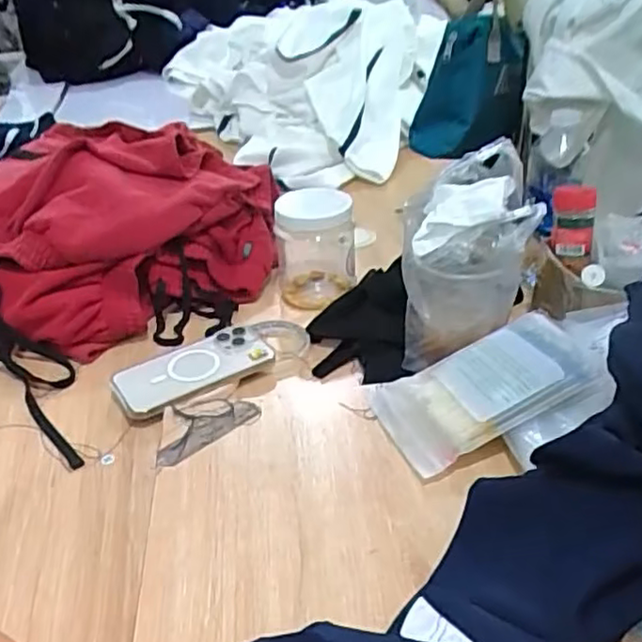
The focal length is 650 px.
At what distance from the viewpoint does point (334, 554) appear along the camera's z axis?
0.452m

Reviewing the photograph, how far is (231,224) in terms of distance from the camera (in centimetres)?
82.8

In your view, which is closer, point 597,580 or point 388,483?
point 597,580

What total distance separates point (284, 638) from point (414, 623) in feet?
0.306

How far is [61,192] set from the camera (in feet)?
2.455

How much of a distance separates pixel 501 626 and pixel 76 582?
1.033 feet

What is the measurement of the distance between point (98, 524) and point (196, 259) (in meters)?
0.358

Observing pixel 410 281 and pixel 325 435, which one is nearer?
pixel 325 435

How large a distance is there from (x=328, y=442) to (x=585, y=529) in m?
0.217

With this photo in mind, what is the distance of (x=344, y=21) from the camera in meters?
1.329

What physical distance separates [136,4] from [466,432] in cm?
158.3

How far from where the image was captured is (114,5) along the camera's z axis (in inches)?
66.12

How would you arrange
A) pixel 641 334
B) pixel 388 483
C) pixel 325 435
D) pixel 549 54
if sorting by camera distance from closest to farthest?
pixel 641 334
pixel 388 483
pixel 325 435
pixel 549 54

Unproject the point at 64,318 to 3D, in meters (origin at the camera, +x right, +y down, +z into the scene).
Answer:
(-0.288, -0.003, 0.727)

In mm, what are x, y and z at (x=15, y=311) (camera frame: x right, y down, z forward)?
(-341, -11, 722)

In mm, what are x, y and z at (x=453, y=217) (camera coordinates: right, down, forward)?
(118, -92, 586)

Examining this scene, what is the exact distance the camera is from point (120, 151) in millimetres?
835

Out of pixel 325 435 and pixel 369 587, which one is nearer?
pixel 369 587

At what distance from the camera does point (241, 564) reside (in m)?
0.453

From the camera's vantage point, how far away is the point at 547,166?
767 mm

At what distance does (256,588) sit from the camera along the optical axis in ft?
1.429

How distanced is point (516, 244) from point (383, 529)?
0.262 m

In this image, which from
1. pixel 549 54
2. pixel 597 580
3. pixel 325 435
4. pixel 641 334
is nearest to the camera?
pixel 597 580
